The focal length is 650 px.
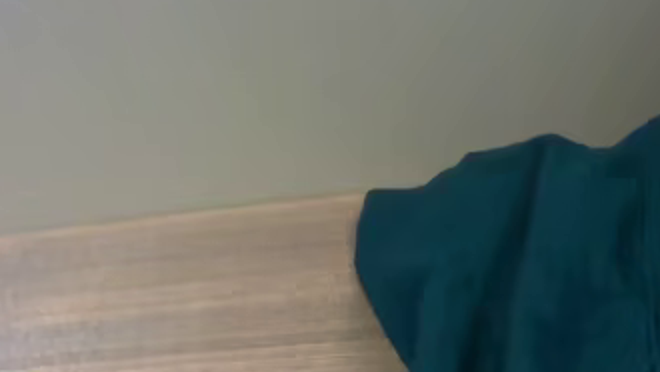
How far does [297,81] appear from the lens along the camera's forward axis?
582mm

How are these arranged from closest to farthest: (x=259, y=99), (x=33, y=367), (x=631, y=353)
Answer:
(x=631, y=353) → (x=33, y=367) → (x=259, y=99)

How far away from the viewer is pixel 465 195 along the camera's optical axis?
0.43 m

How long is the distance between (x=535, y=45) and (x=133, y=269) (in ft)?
1.28

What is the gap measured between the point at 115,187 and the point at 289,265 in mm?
224

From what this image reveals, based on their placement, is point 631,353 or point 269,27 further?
point 269,27

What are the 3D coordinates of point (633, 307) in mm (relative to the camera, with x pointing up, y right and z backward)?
(-51, 129, -268)

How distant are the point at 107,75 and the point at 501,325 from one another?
1.413ft

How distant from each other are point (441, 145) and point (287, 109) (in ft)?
0.48

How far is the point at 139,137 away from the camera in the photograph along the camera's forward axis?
614 mm

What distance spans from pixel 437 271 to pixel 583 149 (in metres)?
0.12

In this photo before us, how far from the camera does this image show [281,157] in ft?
2.02

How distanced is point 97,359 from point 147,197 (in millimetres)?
229

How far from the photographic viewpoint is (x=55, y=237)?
0.64m

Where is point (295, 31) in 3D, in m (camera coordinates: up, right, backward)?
(0.131, -0.029, -0.561)

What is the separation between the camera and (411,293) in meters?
0.36

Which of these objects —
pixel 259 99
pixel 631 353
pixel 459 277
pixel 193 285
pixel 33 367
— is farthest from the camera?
pixel 259 99

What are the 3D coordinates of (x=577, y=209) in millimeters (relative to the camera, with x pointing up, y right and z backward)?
(-12, 123, -317)

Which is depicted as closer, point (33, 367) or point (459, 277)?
point (459, 277)

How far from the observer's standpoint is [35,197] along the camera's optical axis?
0.65 meters

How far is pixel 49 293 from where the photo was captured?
1.756 ft

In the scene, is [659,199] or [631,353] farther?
[659,199]

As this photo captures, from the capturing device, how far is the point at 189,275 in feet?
1.73
